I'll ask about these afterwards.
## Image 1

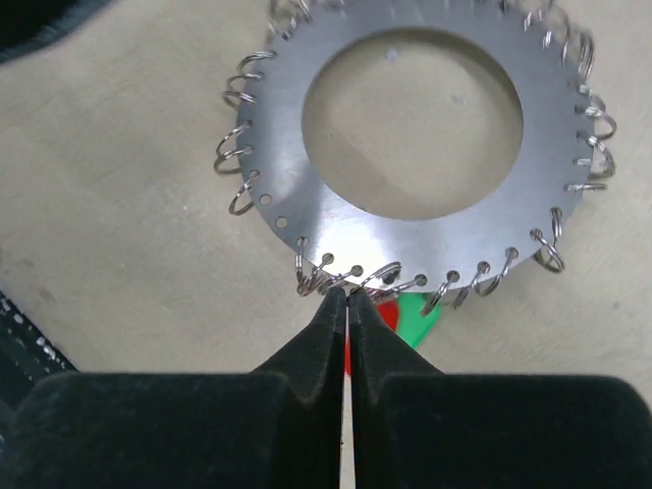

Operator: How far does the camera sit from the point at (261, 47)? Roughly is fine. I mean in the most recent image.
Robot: approximately 8 inches
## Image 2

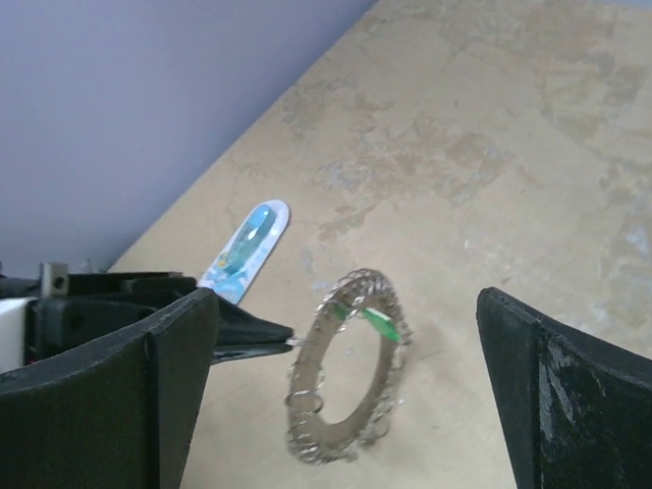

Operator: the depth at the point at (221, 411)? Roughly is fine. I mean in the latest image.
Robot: approximately 18 inches
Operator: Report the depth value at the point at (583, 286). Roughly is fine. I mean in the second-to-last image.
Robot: approximately 8 inches
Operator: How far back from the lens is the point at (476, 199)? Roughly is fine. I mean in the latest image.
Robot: approximately 17 inches
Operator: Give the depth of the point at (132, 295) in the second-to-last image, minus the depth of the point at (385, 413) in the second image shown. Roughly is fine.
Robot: -5 inches
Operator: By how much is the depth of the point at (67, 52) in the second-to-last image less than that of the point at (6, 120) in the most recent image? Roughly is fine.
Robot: 13 inches
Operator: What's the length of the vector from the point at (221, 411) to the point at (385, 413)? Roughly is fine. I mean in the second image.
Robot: approximately 7 inches
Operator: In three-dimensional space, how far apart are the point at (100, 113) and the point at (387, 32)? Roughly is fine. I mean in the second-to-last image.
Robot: approximately 6 inches
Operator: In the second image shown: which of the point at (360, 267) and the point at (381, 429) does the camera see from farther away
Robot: the point at (360, 267)
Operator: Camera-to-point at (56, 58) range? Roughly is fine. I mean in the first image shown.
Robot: approximately 9 inches
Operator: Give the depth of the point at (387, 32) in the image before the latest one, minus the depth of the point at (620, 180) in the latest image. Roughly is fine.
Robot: -7 inches
